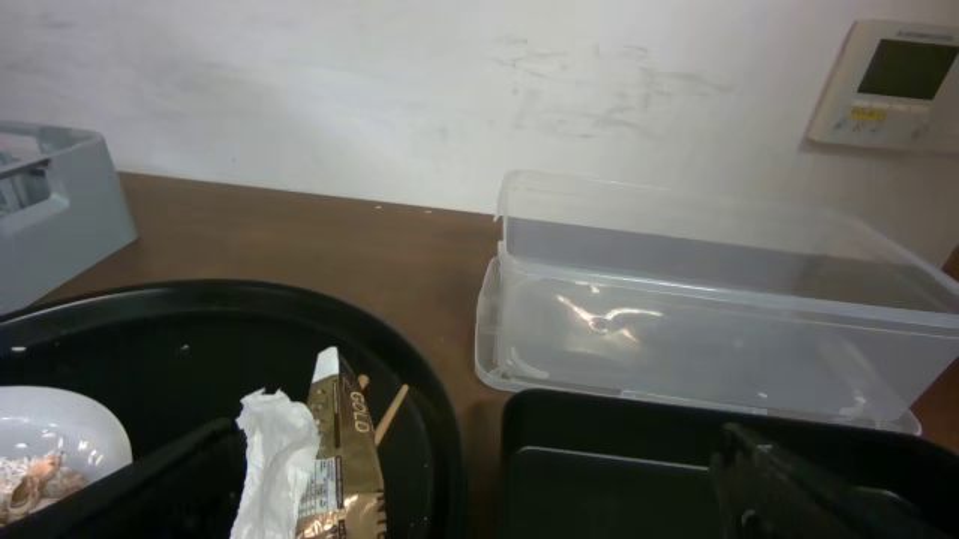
the gold-brown wrapper alignment move from the gripper axis: 59 millimeters left, then 115 millimeters down.
depth reading for the shallow black tray at (165, 349): 352 millimeters.
L/R of the white napkin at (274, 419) w.r.t. gripper: Left.
the shallow black tray at (165, 349) left-right relation to gripper: Left.
